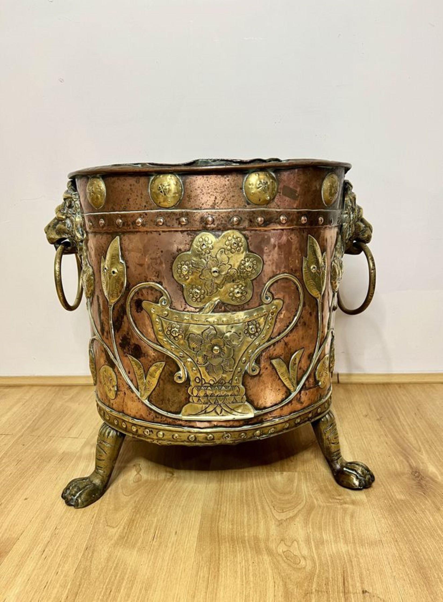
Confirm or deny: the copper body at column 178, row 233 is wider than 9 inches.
yes
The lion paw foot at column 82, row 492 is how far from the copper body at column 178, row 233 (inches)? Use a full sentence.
In the real scene, the copper body at column 178, row 233 and the lion paw foot at column 82, row 492 are separated by 13.1 inches, point to point.
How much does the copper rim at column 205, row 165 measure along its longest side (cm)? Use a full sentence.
A ruler laid along the copper rim at column 205, row 165 would read about 29.5 centimeters.
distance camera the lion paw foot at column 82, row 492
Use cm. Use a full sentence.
The estimated depth of the lion paw foot at column 82, row 492 from the camera is 94.2 centimeters.
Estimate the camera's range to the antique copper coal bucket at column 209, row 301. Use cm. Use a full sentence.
Along the camera's viewing axis, the antique copper coal bucket at column 209, row 301 is 85.3 centimeters out.
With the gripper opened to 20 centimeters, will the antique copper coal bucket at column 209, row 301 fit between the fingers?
no
